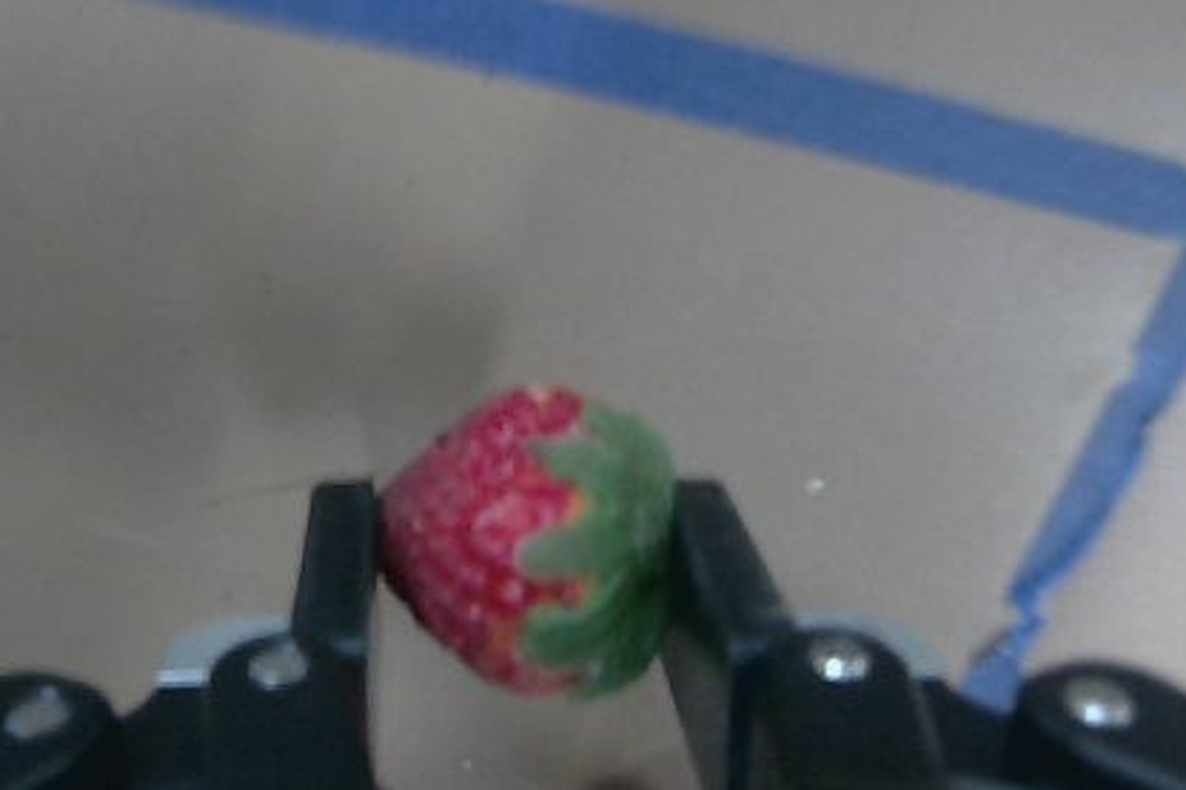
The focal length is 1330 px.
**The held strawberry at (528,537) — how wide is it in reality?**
2.9 centimetres

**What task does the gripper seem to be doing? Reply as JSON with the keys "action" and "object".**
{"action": "gripping", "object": "strawberry"}

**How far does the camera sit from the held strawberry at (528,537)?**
13.2 centimetres

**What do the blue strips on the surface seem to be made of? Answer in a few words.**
Blue masking tape

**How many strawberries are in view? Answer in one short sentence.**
There is one strawberry in view.

